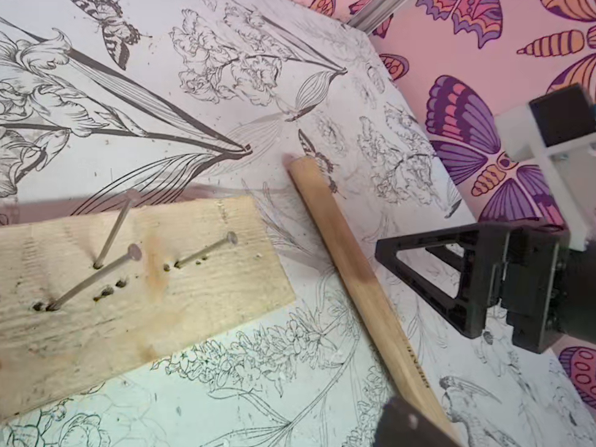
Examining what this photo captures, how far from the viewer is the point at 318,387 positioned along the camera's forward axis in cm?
34.2

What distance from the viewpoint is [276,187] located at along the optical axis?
415mm

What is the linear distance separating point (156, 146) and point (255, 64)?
224 millimetres

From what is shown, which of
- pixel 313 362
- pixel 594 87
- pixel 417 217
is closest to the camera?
pixel 313 362

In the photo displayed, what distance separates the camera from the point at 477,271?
0.976 feet

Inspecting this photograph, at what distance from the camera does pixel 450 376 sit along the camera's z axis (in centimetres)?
49.1

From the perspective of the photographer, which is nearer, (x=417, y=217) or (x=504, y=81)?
(x=417, y=217)

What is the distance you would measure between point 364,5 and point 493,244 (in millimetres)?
673

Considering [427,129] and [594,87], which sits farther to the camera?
[427,129]

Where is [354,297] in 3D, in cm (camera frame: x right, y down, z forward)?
(4.6, 6.2, 41.7)

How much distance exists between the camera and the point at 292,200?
1.395 ft

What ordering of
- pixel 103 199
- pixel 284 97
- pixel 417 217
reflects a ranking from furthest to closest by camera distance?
pixel 417 217 > pixel 284 97 > pixel 103 199

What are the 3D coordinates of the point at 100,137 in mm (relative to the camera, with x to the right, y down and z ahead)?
(-146, -59, 279)

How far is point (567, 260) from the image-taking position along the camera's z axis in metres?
0.312

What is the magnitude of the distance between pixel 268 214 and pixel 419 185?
340 mm

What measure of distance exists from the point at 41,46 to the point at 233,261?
214 mm

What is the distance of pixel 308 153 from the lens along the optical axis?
0.489 meters

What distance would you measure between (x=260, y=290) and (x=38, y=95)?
20.3cm

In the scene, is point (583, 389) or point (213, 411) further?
point (583, 389)

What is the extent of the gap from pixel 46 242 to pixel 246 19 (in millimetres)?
434

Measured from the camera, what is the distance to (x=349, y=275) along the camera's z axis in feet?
1.374

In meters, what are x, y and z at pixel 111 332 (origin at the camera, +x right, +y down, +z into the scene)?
(-0.091, 0.051, 0.193)

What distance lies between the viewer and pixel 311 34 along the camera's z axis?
65.5 centimetres
